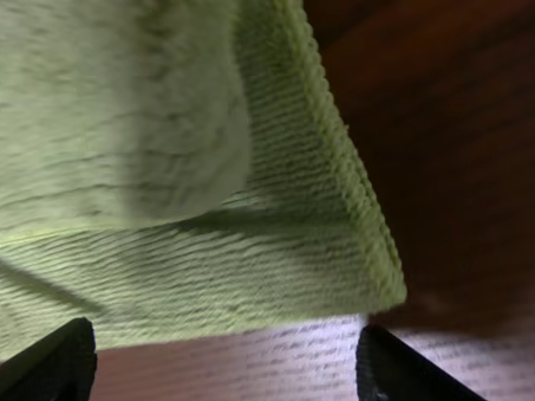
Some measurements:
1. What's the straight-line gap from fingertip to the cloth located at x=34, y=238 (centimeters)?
7.8
